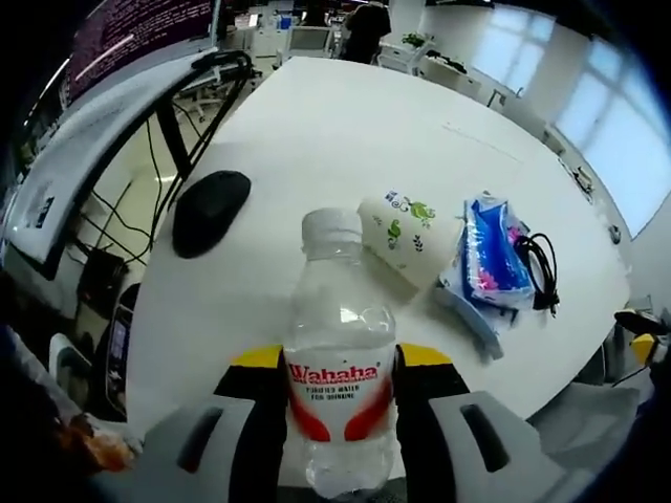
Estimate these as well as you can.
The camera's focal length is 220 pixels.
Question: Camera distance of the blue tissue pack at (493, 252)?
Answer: 20.2 cm

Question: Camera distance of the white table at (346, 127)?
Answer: 32.9 cm

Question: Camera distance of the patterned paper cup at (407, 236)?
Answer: 16.4 cm

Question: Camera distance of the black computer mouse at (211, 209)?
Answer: 17.7 cm

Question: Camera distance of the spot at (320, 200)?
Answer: 23.0 cm

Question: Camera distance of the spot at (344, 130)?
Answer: 32.1 cm

